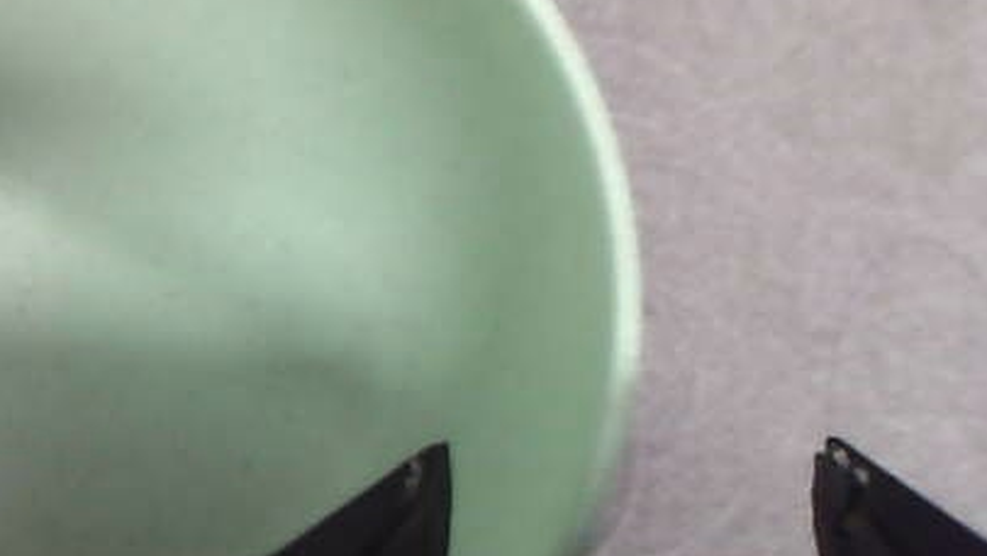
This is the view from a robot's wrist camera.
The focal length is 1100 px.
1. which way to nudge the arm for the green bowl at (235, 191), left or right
left
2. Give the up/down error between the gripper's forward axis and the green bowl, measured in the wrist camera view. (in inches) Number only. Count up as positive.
+0.3
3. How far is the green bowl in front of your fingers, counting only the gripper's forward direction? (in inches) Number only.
3.5
